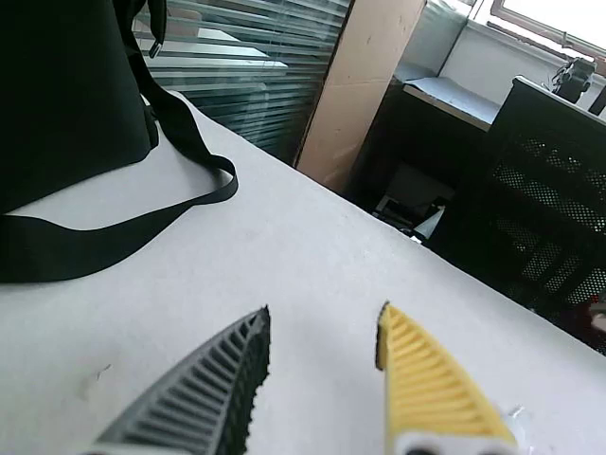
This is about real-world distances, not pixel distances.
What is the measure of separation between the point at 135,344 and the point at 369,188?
1.660 meters

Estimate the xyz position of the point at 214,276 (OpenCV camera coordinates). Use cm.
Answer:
(-6.8, 3.6, 32.5)

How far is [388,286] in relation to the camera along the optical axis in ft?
1.296

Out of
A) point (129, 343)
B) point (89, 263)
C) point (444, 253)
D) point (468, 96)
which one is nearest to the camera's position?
point (129, 343)

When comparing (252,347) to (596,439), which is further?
(596,439)

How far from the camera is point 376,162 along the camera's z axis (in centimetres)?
174.0

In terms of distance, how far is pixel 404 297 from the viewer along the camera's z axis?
1.284 feet

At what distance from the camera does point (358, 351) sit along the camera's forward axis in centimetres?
31.3

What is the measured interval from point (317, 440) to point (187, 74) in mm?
682

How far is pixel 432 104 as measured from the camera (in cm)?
152.5

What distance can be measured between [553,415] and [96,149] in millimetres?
417

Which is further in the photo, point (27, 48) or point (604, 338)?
point (604, 338)

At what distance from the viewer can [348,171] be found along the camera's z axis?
142.2 centimetres

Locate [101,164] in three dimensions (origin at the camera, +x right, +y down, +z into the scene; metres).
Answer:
(-0.171, -0.055, 0.364)

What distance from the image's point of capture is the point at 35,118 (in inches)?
11.39

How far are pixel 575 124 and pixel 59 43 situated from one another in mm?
481

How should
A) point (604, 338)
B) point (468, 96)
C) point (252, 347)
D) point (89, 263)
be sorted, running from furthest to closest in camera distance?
point (468, 96) → point (604, 338) → point (89, 263) → point (252, 347)

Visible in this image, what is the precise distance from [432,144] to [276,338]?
1607 mm

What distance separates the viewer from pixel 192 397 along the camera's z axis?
0.089 metres

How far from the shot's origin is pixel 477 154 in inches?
22.27

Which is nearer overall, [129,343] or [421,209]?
[129,343]

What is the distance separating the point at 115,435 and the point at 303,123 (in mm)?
992

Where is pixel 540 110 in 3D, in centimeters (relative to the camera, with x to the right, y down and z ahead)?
(26.2, -13.2, 47.6)
